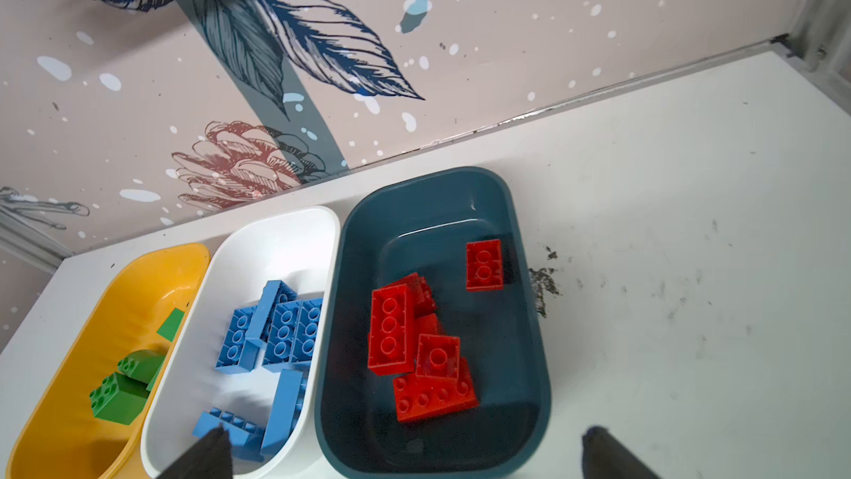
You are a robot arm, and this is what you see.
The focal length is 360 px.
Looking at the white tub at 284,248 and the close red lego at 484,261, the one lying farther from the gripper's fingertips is the white tub.
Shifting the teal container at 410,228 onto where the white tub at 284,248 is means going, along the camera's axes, 15.4 centimeters to the left, 2.1 centimeters down and 4.1 centimeters forward.
